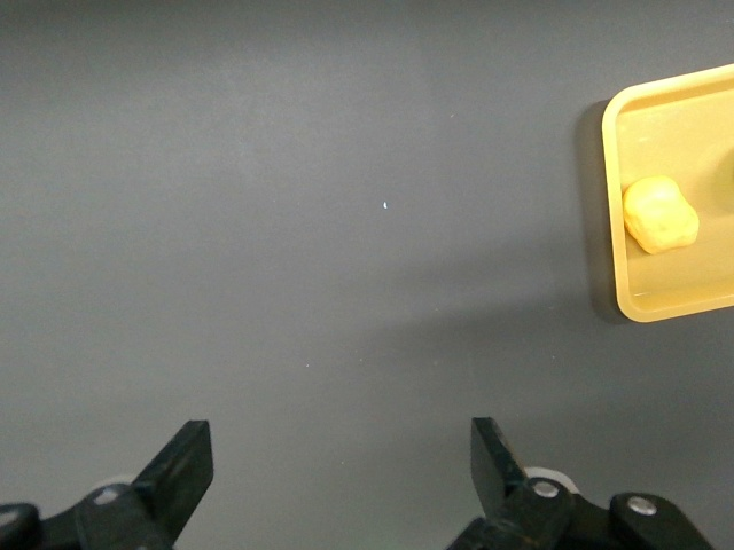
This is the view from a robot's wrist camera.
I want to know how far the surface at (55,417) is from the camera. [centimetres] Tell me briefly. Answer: Approximately 57.0 centimetres.
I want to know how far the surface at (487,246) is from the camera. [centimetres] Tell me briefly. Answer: Approximately 52.4 centimetres.
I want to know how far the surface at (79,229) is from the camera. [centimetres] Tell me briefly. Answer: Approximately 51.8 centimetres.
